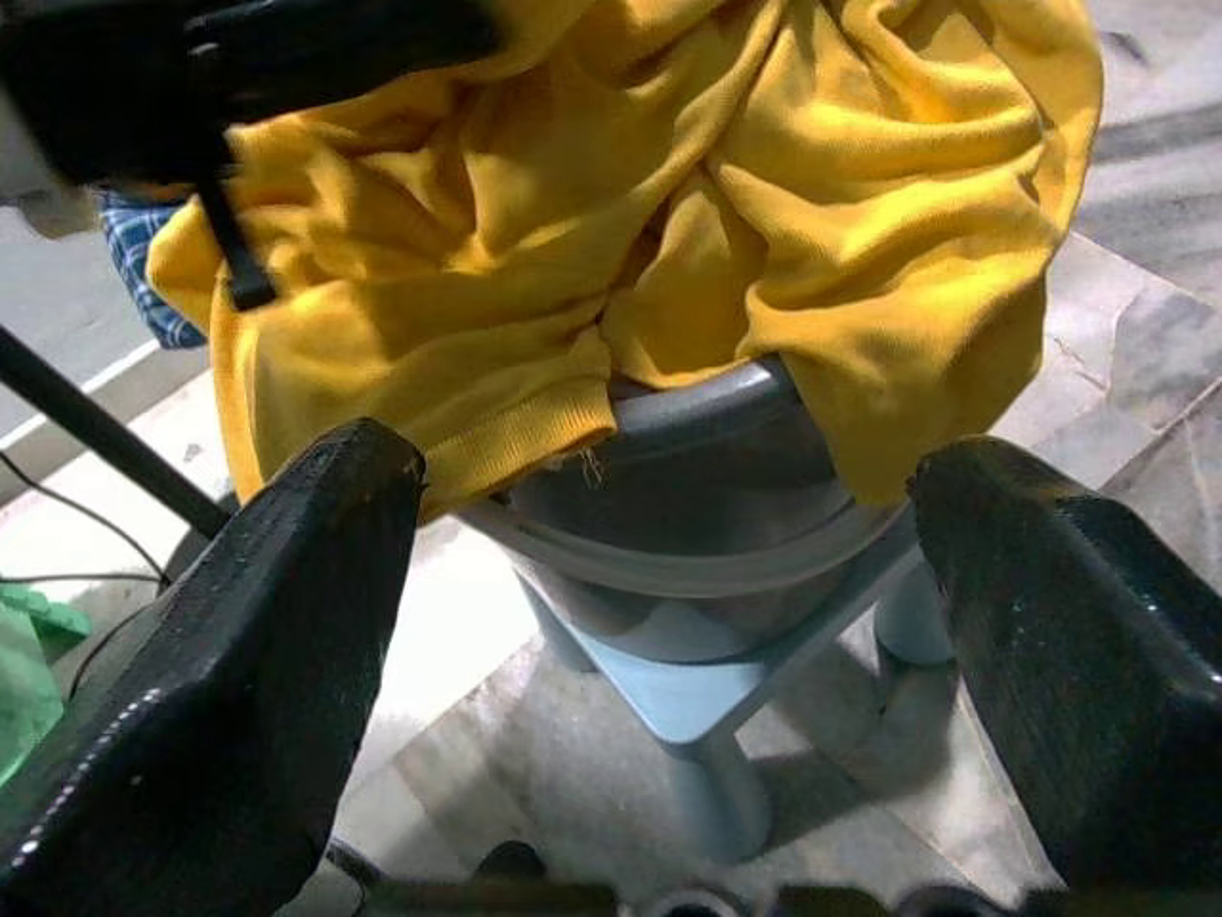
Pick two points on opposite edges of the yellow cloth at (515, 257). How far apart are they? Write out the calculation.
Real size: about 27.8 cm
Endpoints: (151, 257), (1049, 257)
Size in the image = 1049 - 151 = 898 px
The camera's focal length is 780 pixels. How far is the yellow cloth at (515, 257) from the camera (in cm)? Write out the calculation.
Depth = focal length * real size / size in the image = 780 * 27.8 / 898 = 24.1 cm
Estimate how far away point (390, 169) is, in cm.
24.0
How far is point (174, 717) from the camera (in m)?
0.055
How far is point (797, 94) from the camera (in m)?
0.242
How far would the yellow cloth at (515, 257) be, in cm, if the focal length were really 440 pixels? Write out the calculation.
Depth = focal length * real size / size in the image = 440 * 27.8 / 898 = 13.6 cm
